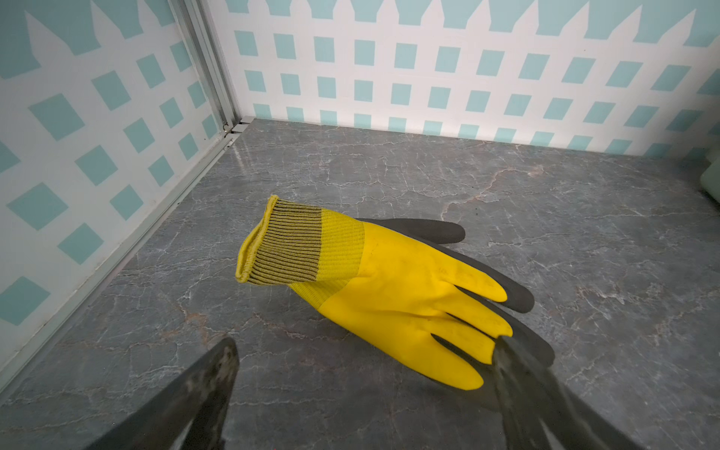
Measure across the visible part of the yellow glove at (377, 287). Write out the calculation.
True size ≈ 7.6 cm
Opposite edges: (355, 333), (404, 236)
Size in pixels = √((404 - 355)² + (333 - 236)²) = 109 px
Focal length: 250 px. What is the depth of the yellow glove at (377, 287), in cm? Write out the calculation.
Depth = focal length · true size / size in pixels = 250 · 7.6 / 109 = 17.4 cm
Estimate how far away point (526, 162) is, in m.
0.35
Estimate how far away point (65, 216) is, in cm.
24.3
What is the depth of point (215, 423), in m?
0.08
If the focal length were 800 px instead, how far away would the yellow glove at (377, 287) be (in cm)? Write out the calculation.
Depth = focal length · true size / size in pixels = 800 · 7.6 / 109 = 55.8 cm
